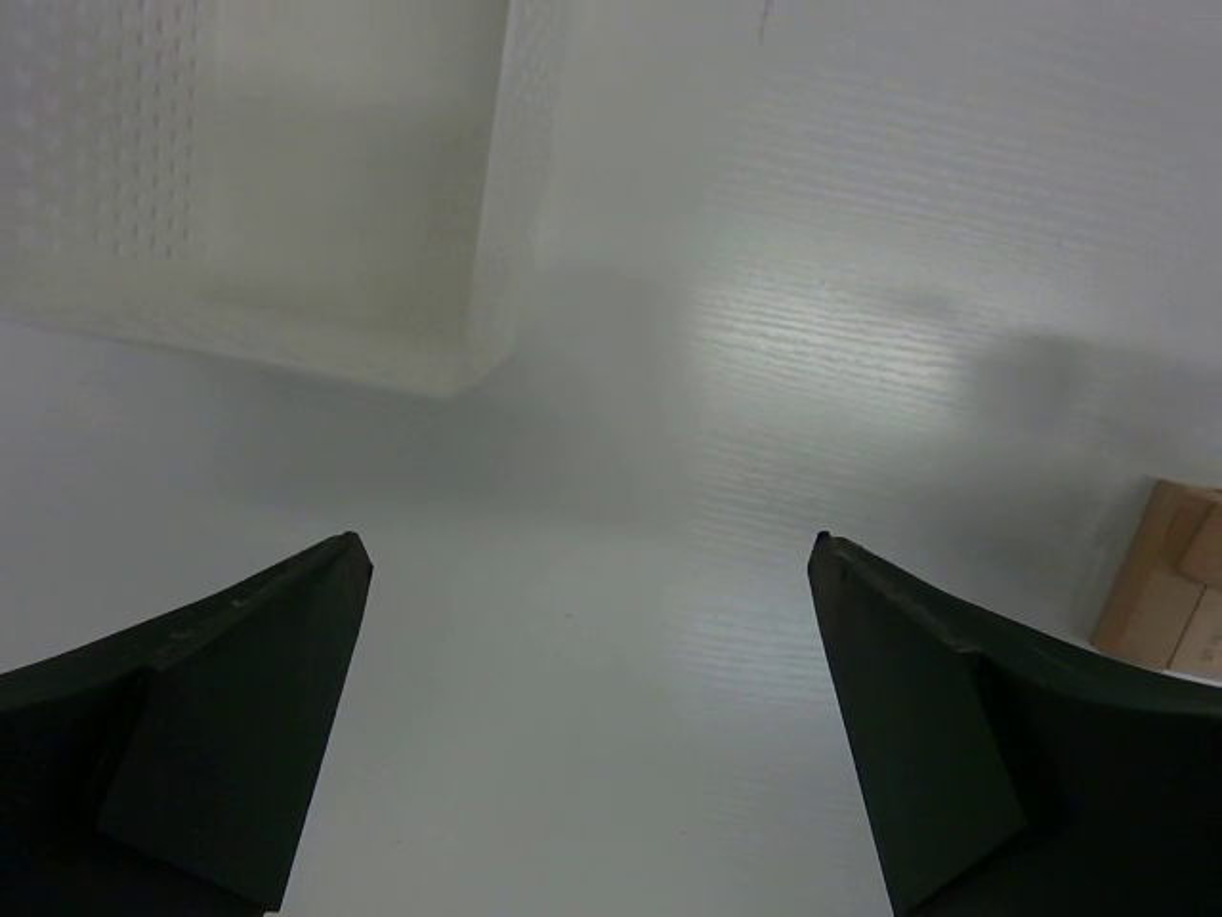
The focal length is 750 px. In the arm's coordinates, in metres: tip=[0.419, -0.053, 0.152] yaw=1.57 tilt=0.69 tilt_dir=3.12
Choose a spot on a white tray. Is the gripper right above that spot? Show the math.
White tray: at (287, 182)
Spot straight below the gripper: (592, 440)
Error right in the image ≈ -0.107 m
Error up in the image ≈ 0.095 m
Image right, in the arm's axes = (cos(yaw), sin(yaw)) = (cos(1.57), sin(1.57)) = (0.001, 1.000)
Image up, in the arm's axes = (-sin(yaw), cos(yaw)) = (-1.000, 0.001)
Move = error right * image right + error up * image up = -0.107 * (0.001, 1.000) + 0.095 * (-1.000, 0.001) = (-0.095, -0.107) m
Goal = tip + move = (0.419, -0.053) + (-0.095, -0.107) = (0.324, -0.160) m
Distance to move = sqrt((-0.095)^2 + (-0.107)^2) = 0.143 m
Lined up (within 0.02 m)? 0.143 >= 0.02, so no
